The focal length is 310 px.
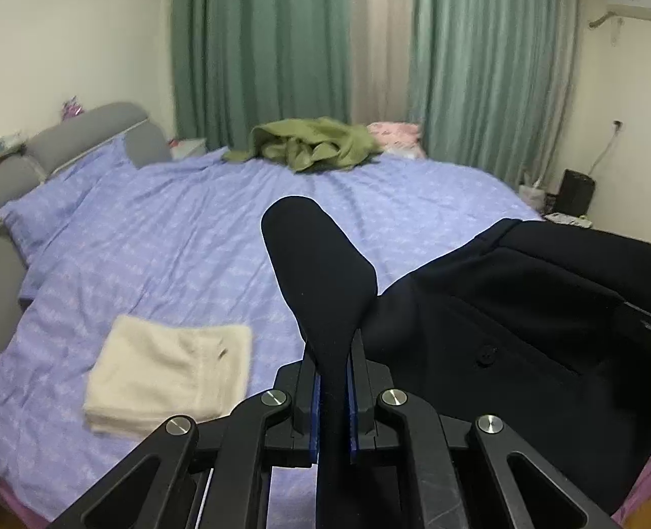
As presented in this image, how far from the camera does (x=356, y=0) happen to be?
1605 mm

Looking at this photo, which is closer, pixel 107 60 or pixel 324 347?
pixel 324 347

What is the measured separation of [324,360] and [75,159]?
4.284ft

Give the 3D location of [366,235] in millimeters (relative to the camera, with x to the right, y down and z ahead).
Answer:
(120, -85, 915)

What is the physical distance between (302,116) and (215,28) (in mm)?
984

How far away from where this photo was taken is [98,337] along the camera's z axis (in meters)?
0.563

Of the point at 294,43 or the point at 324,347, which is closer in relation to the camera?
the point at 324,347

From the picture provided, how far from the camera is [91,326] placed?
0.570 m

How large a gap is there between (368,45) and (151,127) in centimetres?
155.7

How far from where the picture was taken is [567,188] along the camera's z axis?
6.791 feet

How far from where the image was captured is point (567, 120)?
2.016 metres

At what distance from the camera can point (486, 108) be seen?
2.040 meters

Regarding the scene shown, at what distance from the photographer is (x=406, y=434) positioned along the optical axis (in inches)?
2.62

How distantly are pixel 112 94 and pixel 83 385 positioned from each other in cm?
175.2

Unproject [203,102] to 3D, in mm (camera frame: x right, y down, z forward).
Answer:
(-936, -1230, 2014)

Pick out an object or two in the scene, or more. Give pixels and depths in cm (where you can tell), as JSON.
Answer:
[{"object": "light purple sheet", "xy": [159, 238], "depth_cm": 81.4}, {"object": "dark navy cloth pants", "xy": [514, 319]}, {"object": "folded cream towel", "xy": [170, 373], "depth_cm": 49.0}, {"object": "crumpled green cloth", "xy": [310, 145], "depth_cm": 136.8}]

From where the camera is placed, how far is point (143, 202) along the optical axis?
87.6 centimetres

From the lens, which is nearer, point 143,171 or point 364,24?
point 143,171
